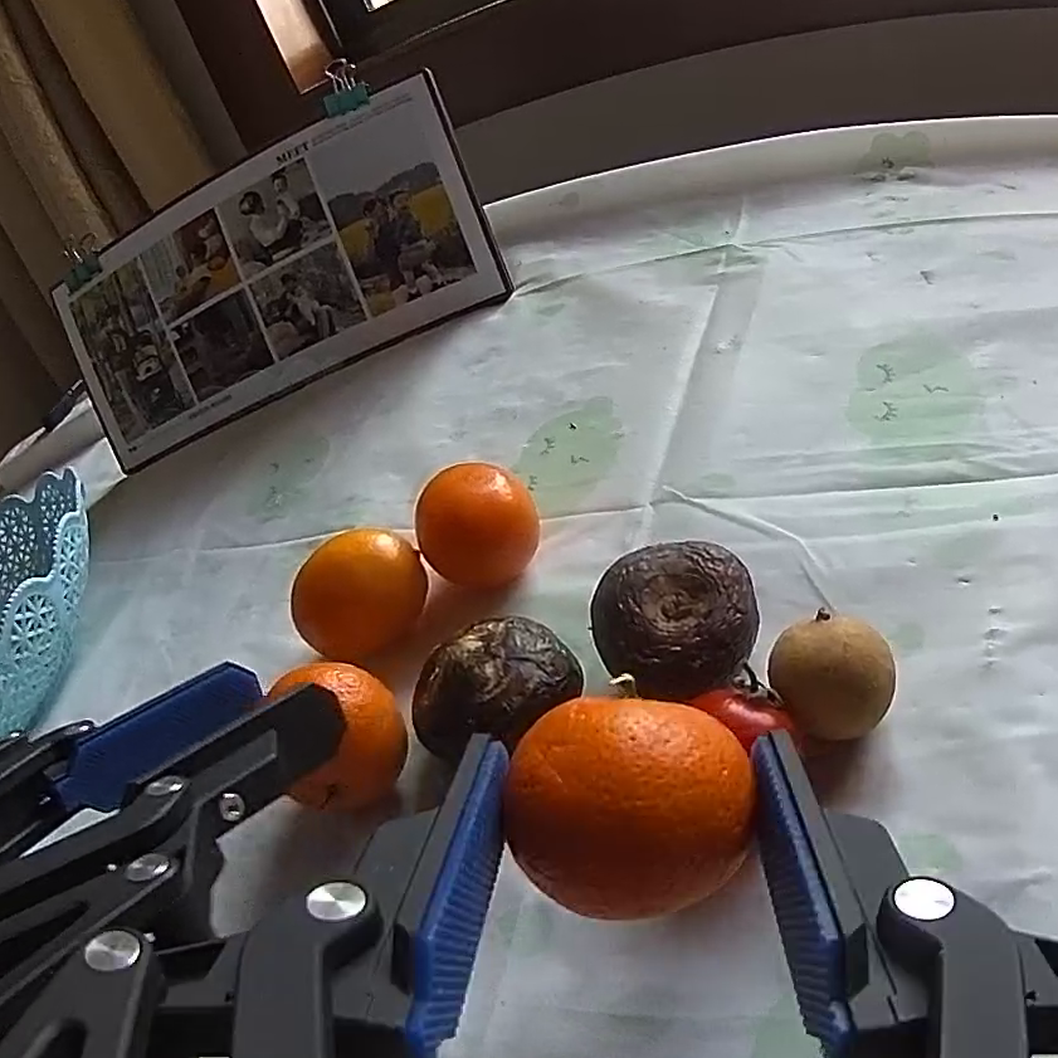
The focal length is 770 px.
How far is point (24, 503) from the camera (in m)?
0.34
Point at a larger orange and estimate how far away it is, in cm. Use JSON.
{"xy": [625, 801], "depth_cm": 10.1}
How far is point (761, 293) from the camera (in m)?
0.31
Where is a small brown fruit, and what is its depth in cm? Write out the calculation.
Pixel: (828, 666)
Opposite edges: (801, 621), (872, 728)
Size in the image = √((872 − 801)² + (728 − 621)²) = 128 px
Real size ≈ 2.6 cm
Depth = focal length × real size / size in the image = 770 × 2.6 / 128 = 15.6 cm
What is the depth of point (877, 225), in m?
0.33
